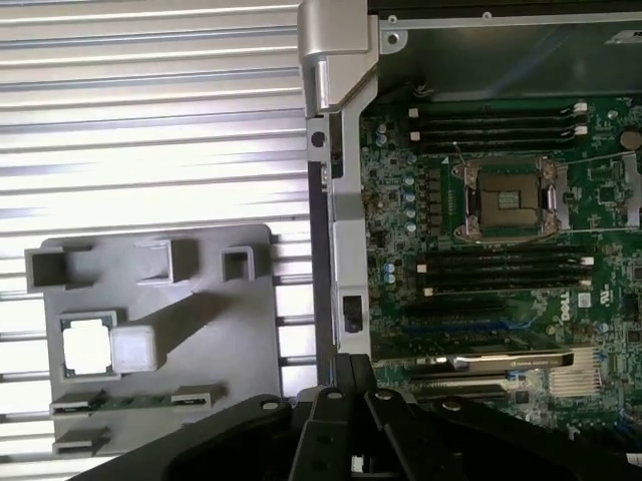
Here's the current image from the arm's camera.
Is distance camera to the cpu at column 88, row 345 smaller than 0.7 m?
yes
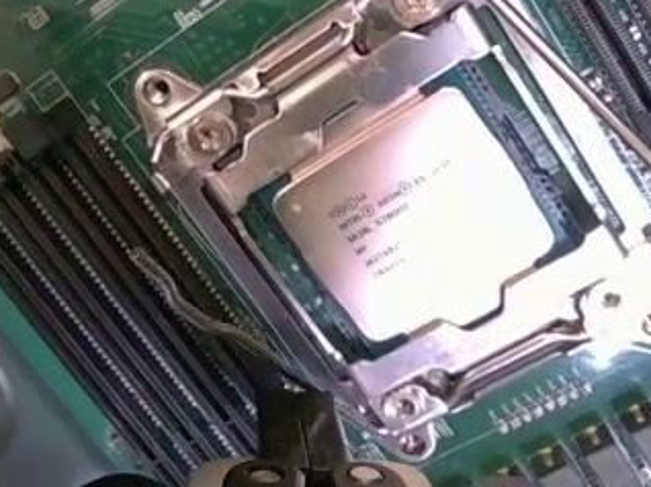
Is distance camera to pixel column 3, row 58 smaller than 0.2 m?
yes
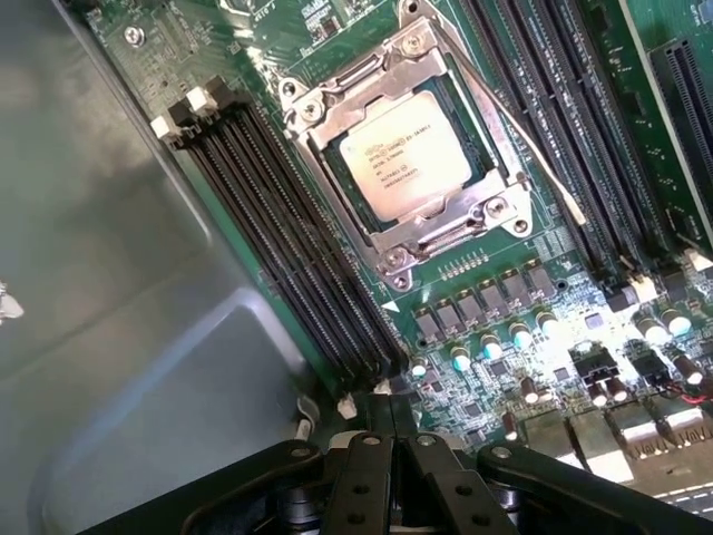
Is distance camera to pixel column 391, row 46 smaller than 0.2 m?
yes
